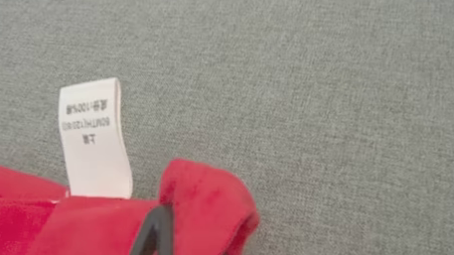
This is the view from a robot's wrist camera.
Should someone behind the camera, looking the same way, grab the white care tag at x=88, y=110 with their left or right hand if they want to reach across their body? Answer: right
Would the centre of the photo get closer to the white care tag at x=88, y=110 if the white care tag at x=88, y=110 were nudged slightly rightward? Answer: yes
